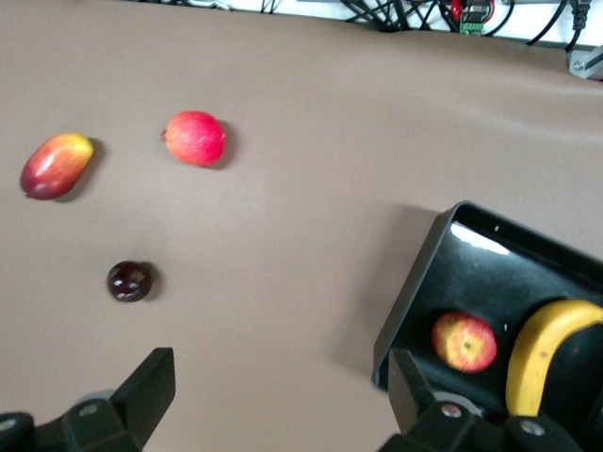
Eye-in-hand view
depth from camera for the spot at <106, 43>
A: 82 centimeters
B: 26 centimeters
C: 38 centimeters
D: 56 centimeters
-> D: 56 centimeters
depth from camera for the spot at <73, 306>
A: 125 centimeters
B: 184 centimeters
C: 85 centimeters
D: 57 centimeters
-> D: 57 centimeters
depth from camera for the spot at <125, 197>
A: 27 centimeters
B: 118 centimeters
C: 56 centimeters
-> C: 56 centimeters
